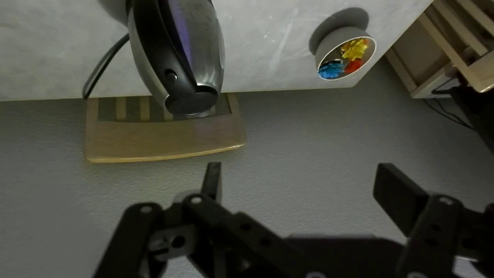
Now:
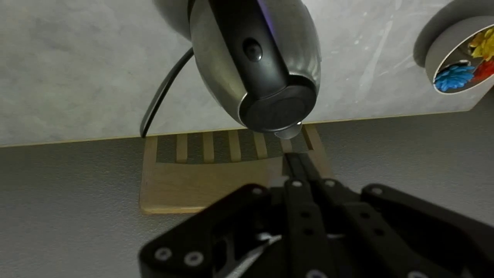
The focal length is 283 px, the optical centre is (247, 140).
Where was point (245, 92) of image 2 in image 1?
[168, 94]
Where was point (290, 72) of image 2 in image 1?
[198, 84]
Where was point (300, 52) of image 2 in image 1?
[206, 69]
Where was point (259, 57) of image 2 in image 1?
[175, 79]
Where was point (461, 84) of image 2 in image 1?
[336, 75]
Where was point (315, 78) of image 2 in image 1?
[215, 85]
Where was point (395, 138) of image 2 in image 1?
[298, 105]
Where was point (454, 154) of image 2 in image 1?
[338, 119]
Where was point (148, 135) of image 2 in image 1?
[90, 97]
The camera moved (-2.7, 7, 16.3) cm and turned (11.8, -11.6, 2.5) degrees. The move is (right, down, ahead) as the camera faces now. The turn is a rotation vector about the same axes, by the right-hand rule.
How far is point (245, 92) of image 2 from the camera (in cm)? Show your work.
In image 1: (168, 94)
Lens distortion: small
Corrected for the turn = (168, 94) rotated by (-11.8, 11.6, -2.5) degrees = (227, 156)
Parallax in y = 156 − 92 = 64 px
Pixels from centre = 156 − 140 = 16 px
Depth = (focal length × move down − pixels from centre × move ahead) ÷ parallax = (283 × 7 − 16 × 16.3) ÷ 64 = (1981 − 260.8) ÷ 64 = 1720.2 ÷ 64 = 26.9 cm
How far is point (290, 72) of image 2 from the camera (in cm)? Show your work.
In image 1: (198, 84)
Lens distortion: small
Corrected for the turn = (198, 84) rotated by (-11.8, 11.6, -2.5) degrees = (255, 144)
Parallax in y = 144 − 72 = 72 px
Pixels from centre = 144 − 140 = 4 px
Depth = (focal length × move down − pixels from centre × move ahead) ÷ parallax = (283 × 7 − 4 × 16.3) ÷ 72 = (1981 − 65.2) ÷ 72 = 1915.8 ÷ 72 = 26.6 cm
